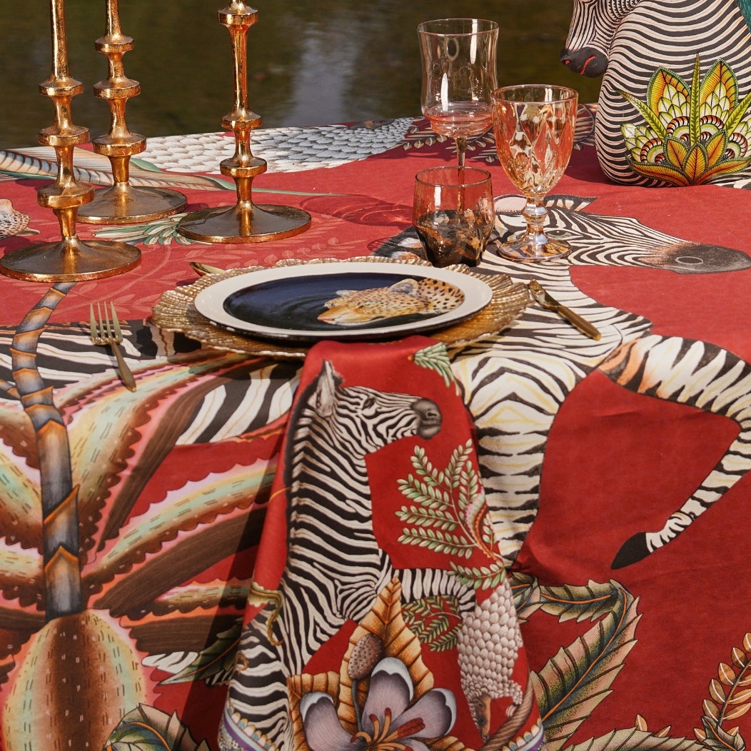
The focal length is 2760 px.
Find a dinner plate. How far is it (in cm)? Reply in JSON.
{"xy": [341, 300], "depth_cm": 240.5}
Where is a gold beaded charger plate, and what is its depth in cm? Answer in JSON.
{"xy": [267, 344], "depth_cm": 233.2}
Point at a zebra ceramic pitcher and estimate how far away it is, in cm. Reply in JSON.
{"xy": [687, 41], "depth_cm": 278.2}
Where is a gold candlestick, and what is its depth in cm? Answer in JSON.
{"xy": [114, 38], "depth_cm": 267.0}
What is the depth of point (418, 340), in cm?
234.0
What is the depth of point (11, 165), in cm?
287.6
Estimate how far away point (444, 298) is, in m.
2.42
